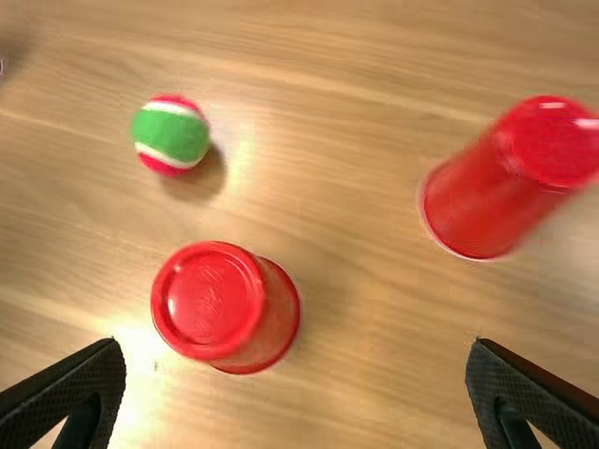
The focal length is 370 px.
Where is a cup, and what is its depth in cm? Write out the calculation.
Location: (227, 309)
Opposite edges: (203, 361), (248, 252)
Apparent size = √((248 − 203)² + (361 − 252)²) = 118 px
Physical size ≈ 6.0 cm
Distance = focal length × physical size ÷ apparent size = 370 × 6.0 ÷ 118 = 18.8 cm
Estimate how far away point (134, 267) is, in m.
0.316
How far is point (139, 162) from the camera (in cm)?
34.6
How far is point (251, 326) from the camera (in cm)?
18.5
